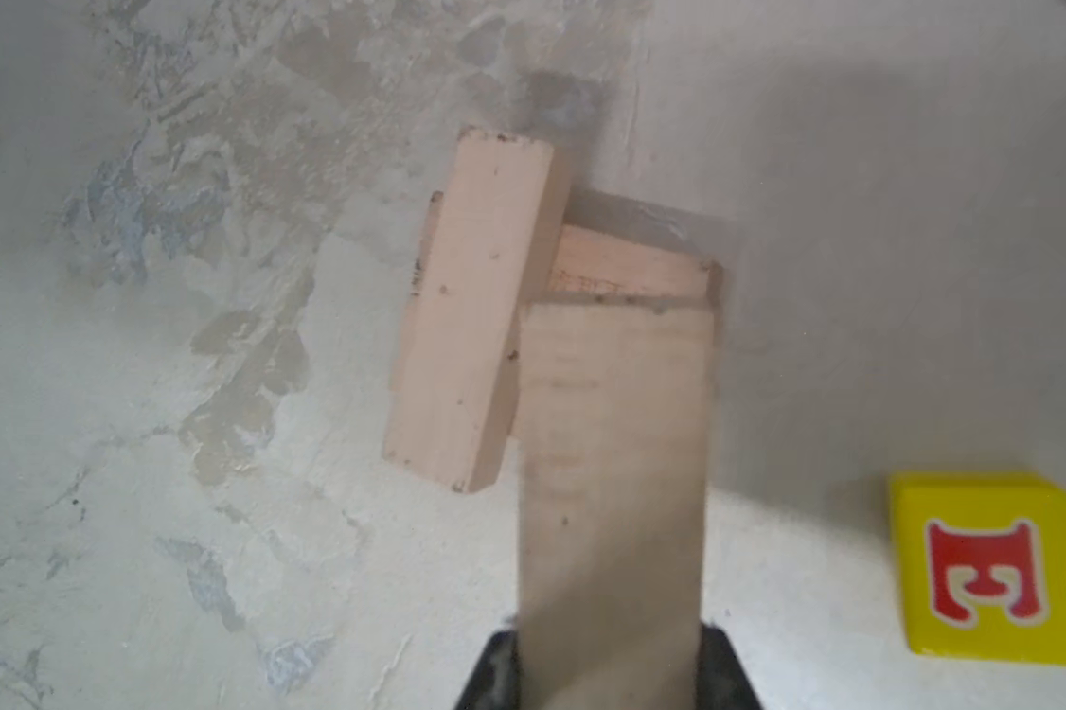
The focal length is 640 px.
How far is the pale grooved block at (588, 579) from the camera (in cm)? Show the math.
Actual size ~ 2.4 cm
Edge pixels: (519, 576), (700, 584)
Apparent size = sqrt((700 - 519)**2 + (584 - 576)**2) = 181 px
Distance from the camera = focal length * actual size / apparent size = 640 * 2.4 / 181 = 8.5 cm
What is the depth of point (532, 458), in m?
0.08
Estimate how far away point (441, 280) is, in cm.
14.5
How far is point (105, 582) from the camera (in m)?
0.22
